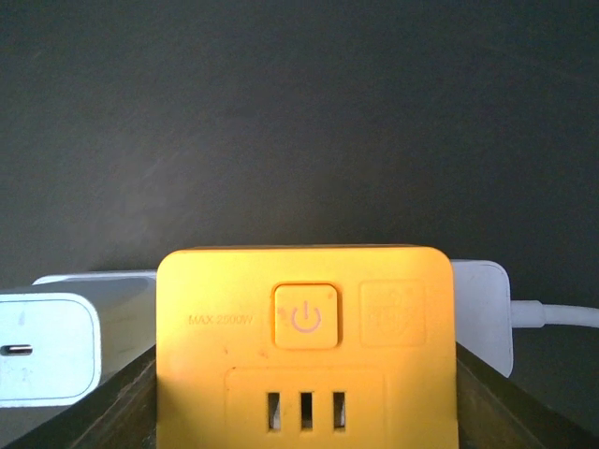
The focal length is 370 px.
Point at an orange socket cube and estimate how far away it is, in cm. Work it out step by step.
Pixel: (304, 326)
Edges: (157, 347), (455, 347)
Apparent size = 455 − 157 = 298 px
Physical size ≈ 6.0 cm
Distance = focal length × physical size ÷ apparent size = 370 × 6.0 ÷ 298 = 7.4 cm
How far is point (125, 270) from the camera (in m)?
0.158
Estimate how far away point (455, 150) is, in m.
0.156
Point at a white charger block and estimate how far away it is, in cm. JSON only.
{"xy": [46, 359], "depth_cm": 9.1}
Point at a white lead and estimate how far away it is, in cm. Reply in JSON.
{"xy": [557, 315], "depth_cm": 14.1}
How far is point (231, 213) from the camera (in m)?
0.158
